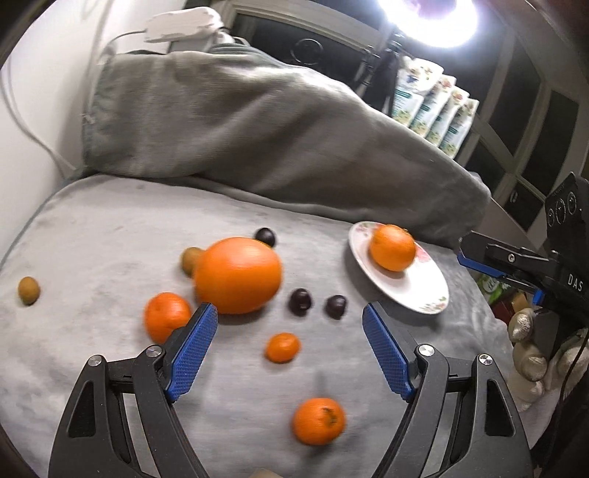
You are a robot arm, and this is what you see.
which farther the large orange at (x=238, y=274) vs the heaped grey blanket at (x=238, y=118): heaped grey blanket
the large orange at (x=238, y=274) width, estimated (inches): 2.8
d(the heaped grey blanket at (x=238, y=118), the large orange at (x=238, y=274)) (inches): 8.2
